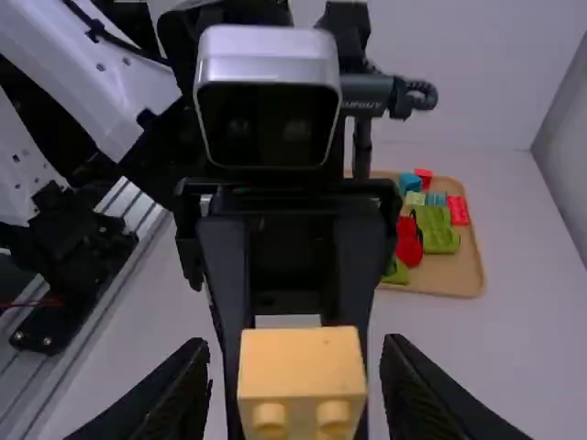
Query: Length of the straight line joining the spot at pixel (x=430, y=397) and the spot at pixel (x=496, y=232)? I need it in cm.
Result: 61.0 cm or so.
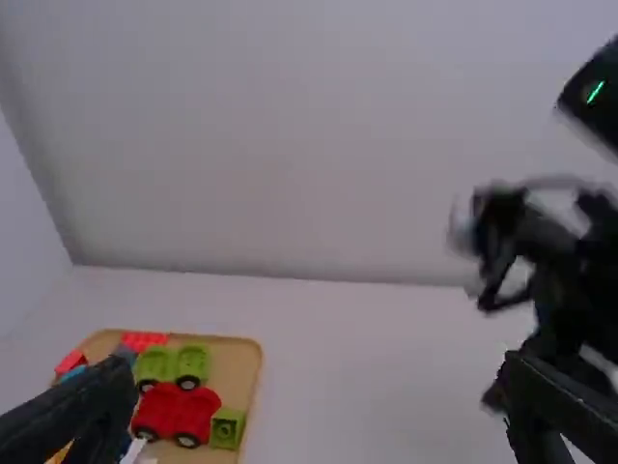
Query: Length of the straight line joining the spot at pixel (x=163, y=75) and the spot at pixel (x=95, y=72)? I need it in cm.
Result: 10.0 cm or so.
